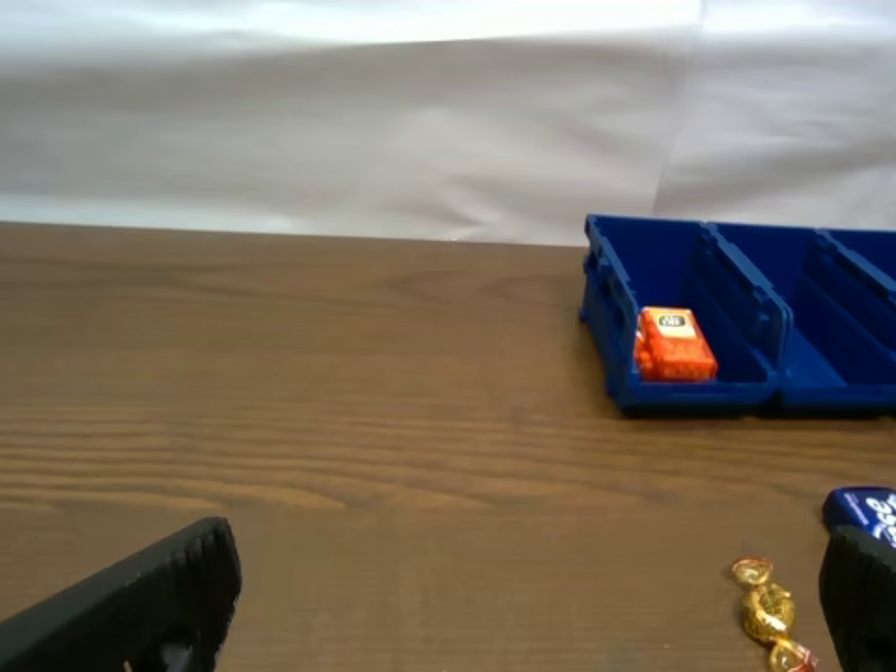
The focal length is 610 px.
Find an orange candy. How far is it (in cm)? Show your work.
Position in the image: (674, 346)
Edges: (635, 344), (708, 344)
Size in the image = 708 - 635 = 73 px
Real size ≈ 4.7 cm
Distance from the camera = focal length × real size / size in the image = 610 × 4.7 / 73 = 39.3 cm
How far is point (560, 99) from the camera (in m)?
0.548
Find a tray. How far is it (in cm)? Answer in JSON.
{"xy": [829, 364], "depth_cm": 46.3}
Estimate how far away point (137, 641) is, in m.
0.078
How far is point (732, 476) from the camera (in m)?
0.361
